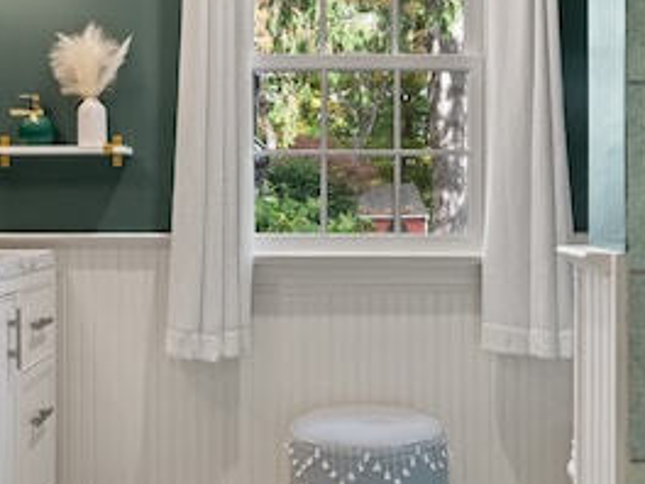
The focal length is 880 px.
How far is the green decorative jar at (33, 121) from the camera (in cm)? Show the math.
Opposite edges: (33, 92), (33, 145)
Actual size ≈ 16.7 cm
Apparent size = 145 − 92 = 53 px
Depth = focal length × actual size / apparent size = 880 × 16.7 / 53 = 277.3 cm
